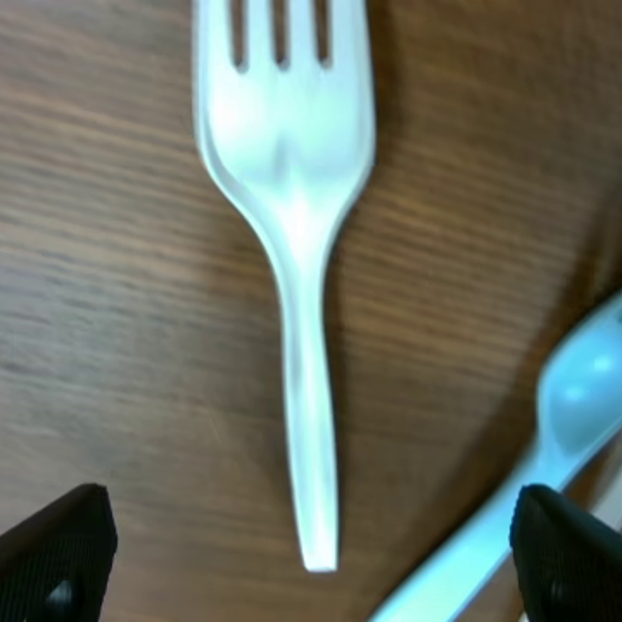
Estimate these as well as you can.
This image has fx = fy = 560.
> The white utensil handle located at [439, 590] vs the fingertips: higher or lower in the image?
In the image, the white utensil handle located at [439, 590] appears lower than the fingertips.
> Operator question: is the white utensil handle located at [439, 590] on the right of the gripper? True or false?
True
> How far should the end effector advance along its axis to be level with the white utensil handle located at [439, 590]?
The forward offset of the white utensil handle located at [439, 590] from the gripper's fingertips along the gripper's axis is 1.6 in.
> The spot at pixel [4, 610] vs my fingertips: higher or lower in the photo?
In the photo, the spot at pixel [4, 610] appears lower than the fingertips.
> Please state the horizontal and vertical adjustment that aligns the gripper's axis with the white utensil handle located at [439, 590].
Aligning the claw with the white utensil handle located at [439, 590] in the gripper frame takes 1.4 in right and 2.9 in down.
